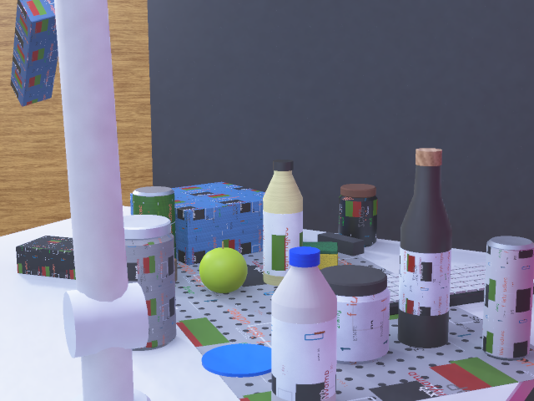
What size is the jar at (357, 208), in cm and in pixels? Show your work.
True span: about 9.4 cm
Edge pixels: (357, 238), (358, 184)
Apparent span = sqrt((358 - 357)^2 + (238 - 184)^2) = 54 px
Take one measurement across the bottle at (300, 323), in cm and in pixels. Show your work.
True span: about 6.3 cm
Edge pixels: (271, 323), (336, 323)
Apparent span = 336 - 271 = 65 px
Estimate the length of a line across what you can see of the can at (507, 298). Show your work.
True span: about 13.8 cm
Edge pixels: (505, 359), (511, 236)
Apparent span = sqrt((511 - 505)^2 + (359 - 236)^2) = 123 px
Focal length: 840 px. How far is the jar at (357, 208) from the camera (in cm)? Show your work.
Depth = focal length * true span / apparent span = 840 * 9.4 / 54 = 146.2 cm
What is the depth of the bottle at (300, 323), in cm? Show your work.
Depth = focal length * true span / apparent span = 840 * 6.3 / 65 = 81.4 cm
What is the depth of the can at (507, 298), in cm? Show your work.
Depth = focal length * true span / apparent span = 840 * 13.8 / 123 = 94.2 cm
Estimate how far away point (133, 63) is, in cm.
336.2
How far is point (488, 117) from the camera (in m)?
1.516
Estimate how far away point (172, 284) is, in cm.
99.6
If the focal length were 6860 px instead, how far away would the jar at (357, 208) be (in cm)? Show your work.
Depth = focal length * true span / apparent span = 6860 * 9.4 / 54 = 1194.1 cm
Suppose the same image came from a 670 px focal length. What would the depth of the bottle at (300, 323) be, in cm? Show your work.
Depth = focal length * true span / apparent span = 670 * 6.3 / 65 = 64.9 cm
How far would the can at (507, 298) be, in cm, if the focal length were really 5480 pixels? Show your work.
Depth = focal length * true span / apparent span = 5480 * 13.8 / 123 = 614.8 cm
